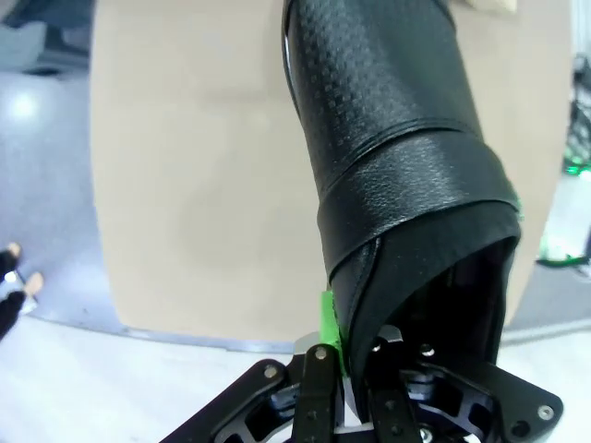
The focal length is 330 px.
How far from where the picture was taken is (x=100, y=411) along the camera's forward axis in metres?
1.741

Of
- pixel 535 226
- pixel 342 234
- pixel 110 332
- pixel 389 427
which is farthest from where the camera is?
pixel 110 332

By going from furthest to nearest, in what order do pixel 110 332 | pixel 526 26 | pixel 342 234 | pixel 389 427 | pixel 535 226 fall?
pixel 110 332 → pixel 535 226 → pixel 526 26 → pixel 342 234 → pixel 389 427

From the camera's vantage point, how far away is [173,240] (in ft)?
1.219

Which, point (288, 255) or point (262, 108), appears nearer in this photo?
point (262, 108)

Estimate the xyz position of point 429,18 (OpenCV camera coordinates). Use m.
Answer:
(0.051, -0.081, 0.106)

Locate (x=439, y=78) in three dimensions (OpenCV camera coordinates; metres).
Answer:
(0.048, -0.051, 0.100)

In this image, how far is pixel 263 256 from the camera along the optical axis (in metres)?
0.386

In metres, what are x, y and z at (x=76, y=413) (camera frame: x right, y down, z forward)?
(-1.535, 1.283, 1.696)

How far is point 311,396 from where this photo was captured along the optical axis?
89 millimetres

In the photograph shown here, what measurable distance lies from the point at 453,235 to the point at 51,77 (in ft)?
5.300

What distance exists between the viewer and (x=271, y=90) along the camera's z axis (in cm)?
31.7

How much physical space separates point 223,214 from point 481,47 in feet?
1.162

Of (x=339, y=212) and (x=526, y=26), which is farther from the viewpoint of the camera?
(x=526, y=26)

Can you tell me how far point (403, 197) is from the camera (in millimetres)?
89

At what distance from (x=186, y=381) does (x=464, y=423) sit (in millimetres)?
1935

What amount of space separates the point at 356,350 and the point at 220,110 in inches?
11.39

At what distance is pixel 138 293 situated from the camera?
1.303 feet

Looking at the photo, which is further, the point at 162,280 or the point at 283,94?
the point at 162,280

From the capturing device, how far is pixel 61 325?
1.545m

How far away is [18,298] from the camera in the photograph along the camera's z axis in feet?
4.374

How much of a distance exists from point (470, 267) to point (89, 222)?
1.583 meters

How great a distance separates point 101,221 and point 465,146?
392mm
